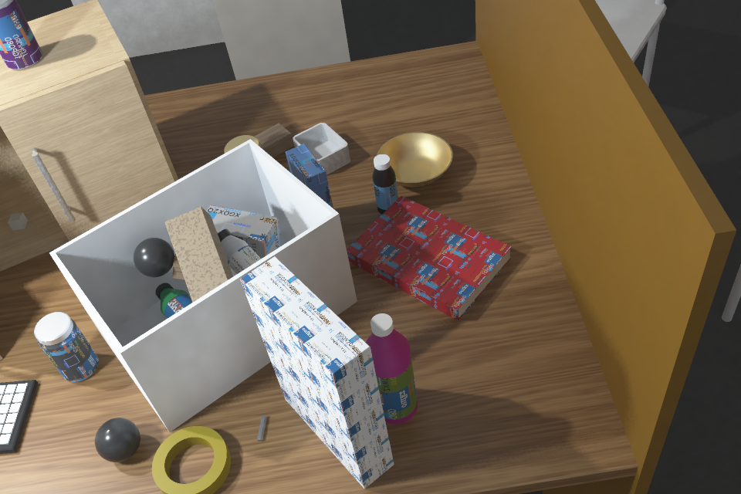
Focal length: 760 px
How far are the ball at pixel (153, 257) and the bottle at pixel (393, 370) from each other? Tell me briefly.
Best guess: 0.45 metres.
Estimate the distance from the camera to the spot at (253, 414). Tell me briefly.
The depth is 1.22 metres.
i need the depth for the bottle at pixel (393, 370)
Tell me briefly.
Roughly 1.07 metres.
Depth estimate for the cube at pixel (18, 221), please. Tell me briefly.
Approximately 1.53 metres.
